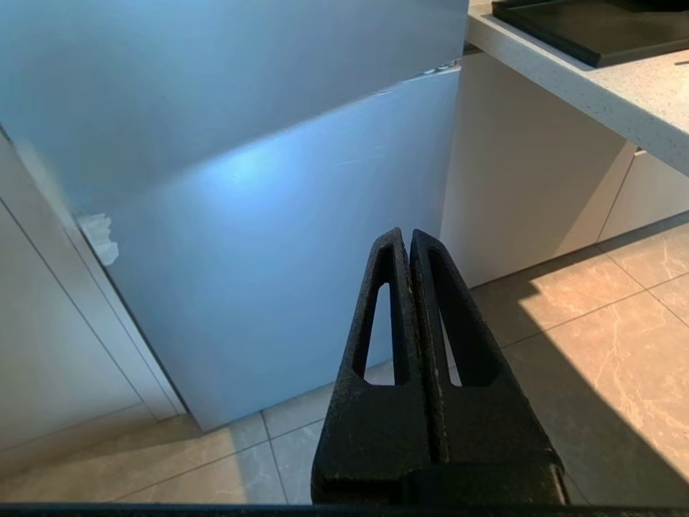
Seen from the camera, the tiled floor at 624,345 lies at a depth of one hundred twenty-four centimetres.
The distance from the camera to the spot at 357,58 comes out to sixty-six centimetres.
The additional distance from the camera to the spot at 280,238, beyond the spot at 390,59, is fourteen centimetres.
The tiled floor at 624,345 and the spot at 673,400 are seventeen centimetres apart.
Relative to the camera, the spot at 36,52 sits at a depth of fifty-three centimetres.
